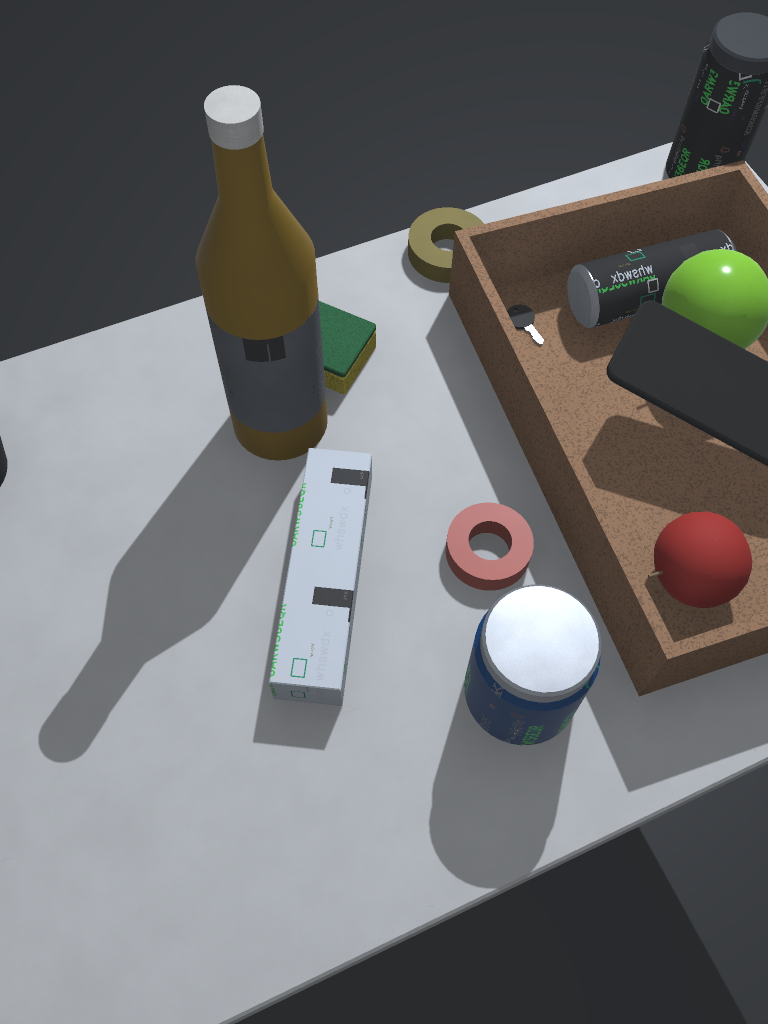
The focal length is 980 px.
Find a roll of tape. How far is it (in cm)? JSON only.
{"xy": [496, 525], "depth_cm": 72.4}
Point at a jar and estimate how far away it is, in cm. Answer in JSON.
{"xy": [724, 97], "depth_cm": 80.9}
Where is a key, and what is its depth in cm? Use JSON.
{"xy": [524, 321], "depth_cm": 82.7}
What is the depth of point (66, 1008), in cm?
58.3
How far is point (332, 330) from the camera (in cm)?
79.0
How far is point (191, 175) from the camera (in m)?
1.904
